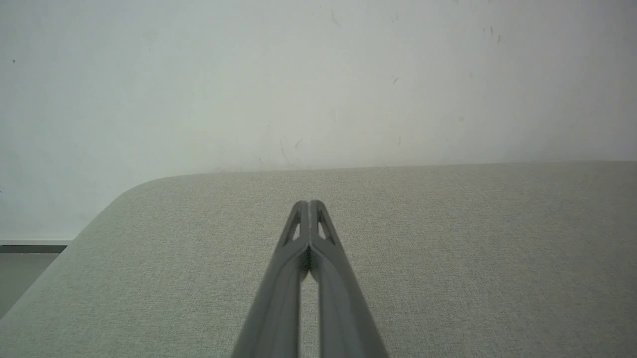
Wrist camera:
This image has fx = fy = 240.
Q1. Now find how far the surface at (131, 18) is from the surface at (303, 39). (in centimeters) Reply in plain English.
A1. The 3D distance between the surface at (303, 39) and the surface at (131, 18) comes to 31 cm.

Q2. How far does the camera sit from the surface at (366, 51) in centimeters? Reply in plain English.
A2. In camera coordinates, the surface at (366, 51) has a depth of 45 cm.

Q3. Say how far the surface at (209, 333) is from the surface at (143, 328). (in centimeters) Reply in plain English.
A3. The distance separating the surface at (209, 333) and the surface at (143, 328) is roughly 6 cm.

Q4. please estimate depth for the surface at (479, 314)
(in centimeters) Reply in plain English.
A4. The surface at (479, 314) has a depth from the camera of 20 cm.

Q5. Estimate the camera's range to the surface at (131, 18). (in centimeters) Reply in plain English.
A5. Relative to the camera, the surface at (131, 18) sits at a depth of 42 cm.

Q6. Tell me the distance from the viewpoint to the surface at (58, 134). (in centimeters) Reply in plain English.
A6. Along the camera's viewing axis, the surface at (58, 134) is 56 cm out.

